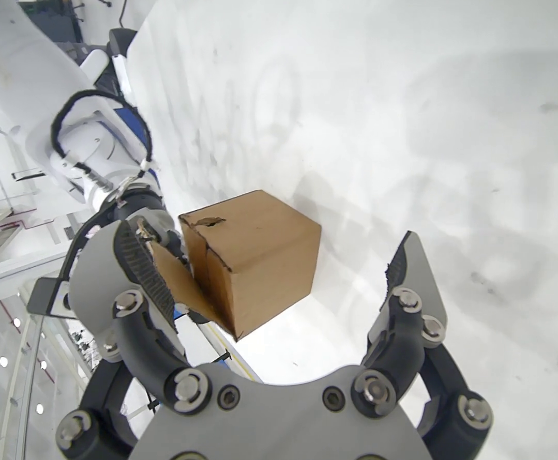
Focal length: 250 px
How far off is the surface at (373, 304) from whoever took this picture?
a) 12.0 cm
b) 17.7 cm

b) 17.7 cm

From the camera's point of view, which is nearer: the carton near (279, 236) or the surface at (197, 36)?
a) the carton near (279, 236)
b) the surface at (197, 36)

a) the carton near (279, 236)

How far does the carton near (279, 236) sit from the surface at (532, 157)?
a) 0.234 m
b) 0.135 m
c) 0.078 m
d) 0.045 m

b) 0.135 m

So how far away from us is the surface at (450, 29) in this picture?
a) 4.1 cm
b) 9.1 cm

b) 9.1 cm

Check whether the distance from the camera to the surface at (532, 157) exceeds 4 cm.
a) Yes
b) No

a) Yes

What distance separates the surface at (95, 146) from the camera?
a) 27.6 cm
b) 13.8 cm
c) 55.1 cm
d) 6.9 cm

a) 27.6 cm

